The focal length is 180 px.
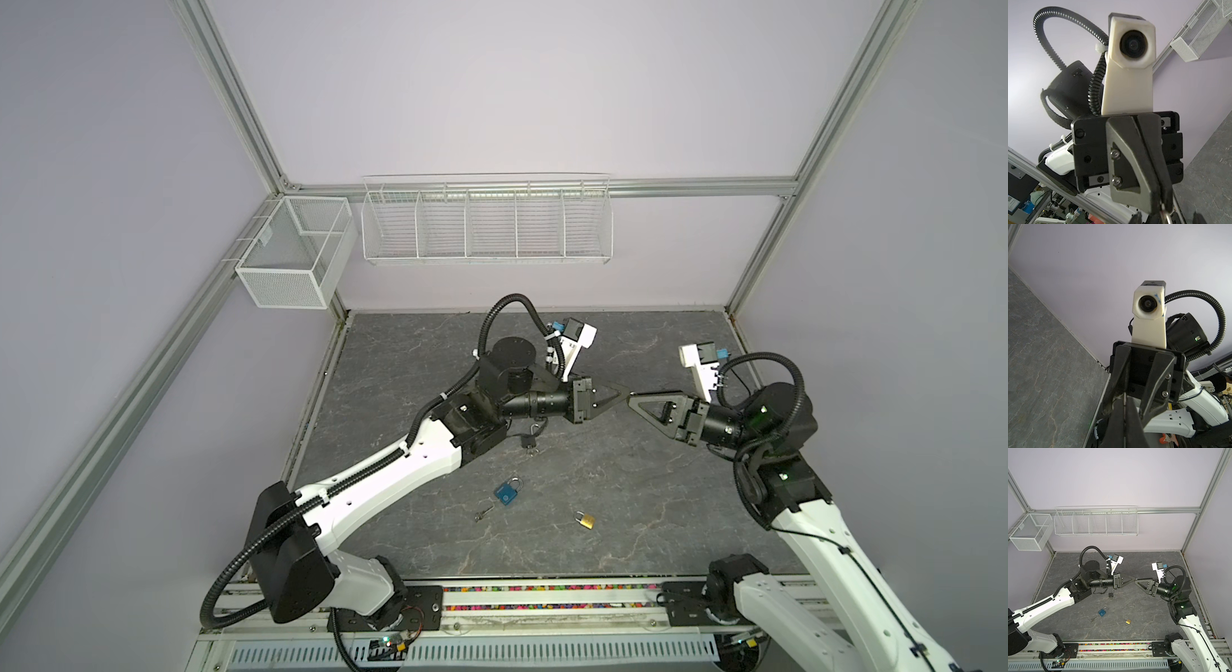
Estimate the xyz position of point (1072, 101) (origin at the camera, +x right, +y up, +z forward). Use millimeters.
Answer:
(-51, 10, 229)

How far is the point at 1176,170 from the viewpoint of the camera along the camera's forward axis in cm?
16.7

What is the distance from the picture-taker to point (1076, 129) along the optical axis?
157mm

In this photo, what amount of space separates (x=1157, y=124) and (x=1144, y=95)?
0.034 metres

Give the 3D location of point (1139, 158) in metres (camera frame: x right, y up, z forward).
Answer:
(0.013, -0.027, 0.109)

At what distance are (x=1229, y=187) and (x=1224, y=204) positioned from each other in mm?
50

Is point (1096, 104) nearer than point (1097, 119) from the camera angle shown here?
No

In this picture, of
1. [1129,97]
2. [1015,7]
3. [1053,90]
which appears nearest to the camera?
[1129,97]

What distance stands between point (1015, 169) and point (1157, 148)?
987mm

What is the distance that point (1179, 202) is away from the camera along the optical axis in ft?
2.102

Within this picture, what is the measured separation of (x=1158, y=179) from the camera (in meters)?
0.096

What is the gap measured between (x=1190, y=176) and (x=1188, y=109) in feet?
0.921

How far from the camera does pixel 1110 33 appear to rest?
0.141 meters

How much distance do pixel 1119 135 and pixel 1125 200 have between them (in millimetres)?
46

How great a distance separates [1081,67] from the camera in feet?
0.786

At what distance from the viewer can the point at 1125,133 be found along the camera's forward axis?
0.132 metres

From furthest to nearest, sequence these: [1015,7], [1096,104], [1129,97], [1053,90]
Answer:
[1015,7] > [1053,90] > [1096,104] > [1129,97]

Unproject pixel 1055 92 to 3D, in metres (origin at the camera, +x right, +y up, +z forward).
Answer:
(-0.069, 0.020, 0.230)

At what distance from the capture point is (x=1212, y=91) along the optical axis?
0.760 metres

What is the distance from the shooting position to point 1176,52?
768 mm

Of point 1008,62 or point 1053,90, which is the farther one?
point 1008,62

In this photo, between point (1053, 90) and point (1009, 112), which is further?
point (1009, 112)

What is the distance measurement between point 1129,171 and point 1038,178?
79.9 centimetres
